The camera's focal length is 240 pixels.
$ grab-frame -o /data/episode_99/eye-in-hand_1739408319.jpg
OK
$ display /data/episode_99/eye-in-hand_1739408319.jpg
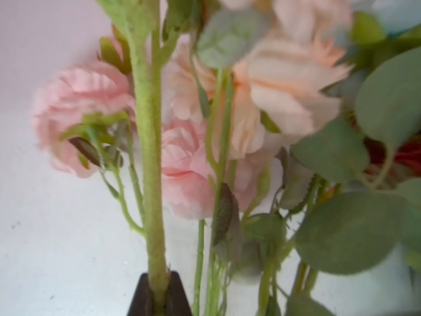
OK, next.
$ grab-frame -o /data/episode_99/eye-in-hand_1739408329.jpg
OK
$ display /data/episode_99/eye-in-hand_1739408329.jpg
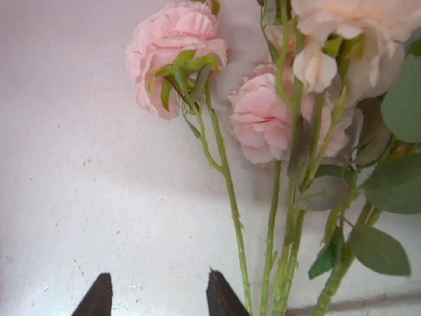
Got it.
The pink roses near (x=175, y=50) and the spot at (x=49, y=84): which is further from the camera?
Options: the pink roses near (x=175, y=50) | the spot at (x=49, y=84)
the spot at (x=49, y=84)

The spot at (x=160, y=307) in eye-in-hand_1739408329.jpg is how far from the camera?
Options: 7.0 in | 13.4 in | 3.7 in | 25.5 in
7.0 in

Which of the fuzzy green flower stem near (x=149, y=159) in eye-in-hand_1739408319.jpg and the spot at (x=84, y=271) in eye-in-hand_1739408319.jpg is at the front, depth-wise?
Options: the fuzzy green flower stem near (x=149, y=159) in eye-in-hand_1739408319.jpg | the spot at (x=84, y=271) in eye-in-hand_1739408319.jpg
the fuzzy green flower stem near (x=149, y=159) in eye-in-hand_1739408319.jpg

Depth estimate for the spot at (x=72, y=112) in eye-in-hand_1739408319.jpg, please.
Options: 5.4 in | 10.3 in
5.4 in

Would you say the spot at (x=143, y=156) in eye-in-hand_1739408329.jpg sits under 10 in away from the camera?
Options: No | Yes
Yes

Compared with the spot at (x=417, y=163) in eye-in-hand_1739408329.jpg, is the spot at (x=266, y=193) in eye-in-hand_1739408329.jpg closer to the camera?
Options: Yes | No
No

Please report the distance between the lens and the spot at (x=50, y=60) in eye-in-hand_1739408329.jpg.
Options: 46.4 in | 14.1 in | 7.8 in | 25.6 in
7.8 in

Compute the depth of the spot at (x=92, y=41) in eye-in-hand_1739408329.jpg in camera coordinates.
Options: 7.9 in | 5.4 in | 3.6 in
7.9 in

